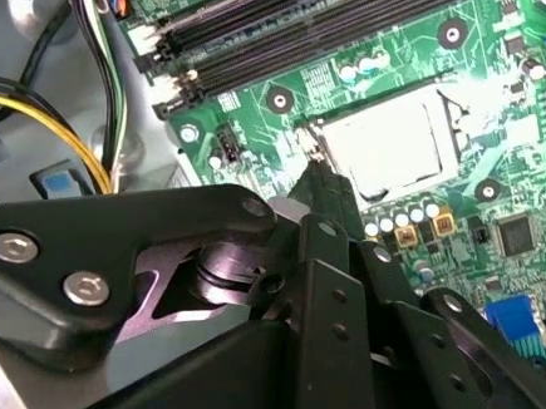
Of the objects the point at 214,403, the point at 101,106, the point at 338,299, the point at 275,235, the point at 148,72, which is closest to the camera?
the point at 214,403

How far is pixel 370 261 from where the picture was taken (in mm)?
122

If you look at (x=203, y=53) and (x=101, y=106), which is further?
(x=101, y=106)

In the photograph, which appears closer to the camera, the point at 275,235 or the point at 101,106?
the point at 275,235

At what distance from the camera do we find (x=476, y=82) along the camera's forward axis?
211 mm

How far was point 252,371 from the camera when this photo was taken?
0.076 meters

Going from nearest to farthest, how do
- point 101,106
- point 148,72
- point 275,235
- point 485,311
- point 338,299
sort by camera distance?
point 338,299 → point 275,235 → point 148,72 → point 101,106 → point 485,311

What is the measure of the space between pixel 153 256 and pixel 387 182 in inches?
6.16

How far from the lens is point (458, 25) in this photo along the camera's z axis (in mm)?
201

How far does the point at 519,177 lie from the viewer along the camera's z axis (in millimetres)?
230

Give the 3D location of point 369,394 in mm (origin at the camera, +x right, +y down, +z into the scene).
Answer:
(14, 28, 72)

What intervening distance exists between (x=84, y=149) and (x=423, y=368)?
16.5cm

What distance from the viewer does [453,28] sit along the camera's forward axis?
20.1 cm

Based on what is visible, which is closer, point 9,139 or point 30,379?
point 30,379

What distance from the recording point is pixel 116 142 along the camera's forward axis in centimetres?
22.1

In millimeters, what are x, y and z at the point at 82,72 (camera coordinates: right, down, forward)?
(-86, -60, 229)

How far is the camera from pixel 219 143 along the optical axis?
0.228m

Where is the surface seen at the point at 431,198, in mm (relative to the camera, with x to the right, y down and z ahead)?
(76, -3, 236)

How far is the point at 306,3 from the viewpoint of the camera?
0.198 meters

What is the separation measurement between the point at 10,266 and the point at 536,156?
0.222m

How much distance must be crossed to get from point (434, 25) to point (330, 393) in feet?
0.576

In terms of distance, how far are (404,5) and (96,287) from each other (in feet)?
0.557
